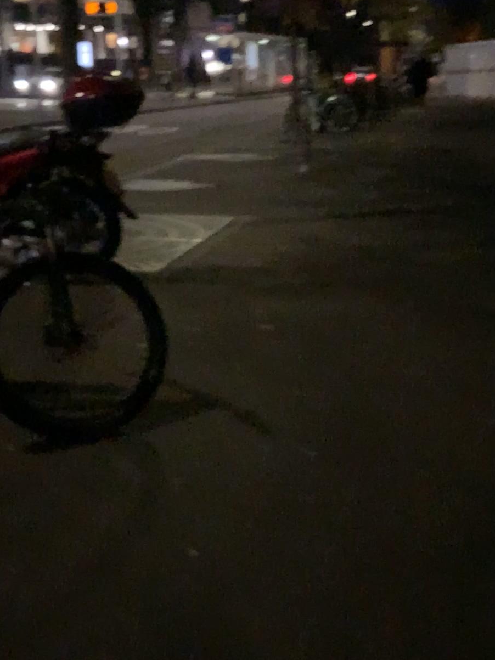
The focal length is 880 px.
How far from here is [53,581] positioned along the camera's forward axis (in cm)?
231

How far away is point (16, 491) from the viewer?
2.75 m

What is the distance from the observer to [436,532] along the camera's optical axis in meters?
2.50

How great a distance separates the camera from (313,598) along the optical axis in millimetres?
2232

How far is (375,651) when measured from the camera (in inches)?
80.5

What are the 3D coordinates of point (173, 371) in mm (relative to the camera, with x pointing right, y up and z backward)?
(-312, -175, -3746)

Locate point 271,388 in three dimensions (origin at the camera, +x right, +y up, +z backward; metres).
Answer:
(0.10, -0.23, -3.54)

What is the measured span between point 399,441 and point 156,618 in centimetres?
120

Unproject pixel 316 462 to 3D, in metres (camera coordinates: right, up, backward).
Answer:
(0.23, -0.43, -2.92)

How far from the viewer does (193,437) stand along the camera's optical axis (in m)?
3.11

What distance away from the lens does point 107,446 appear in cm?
305

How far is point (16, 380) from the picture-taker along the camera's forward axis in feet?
11.9

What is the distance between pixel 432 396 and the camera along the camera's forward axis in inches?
135
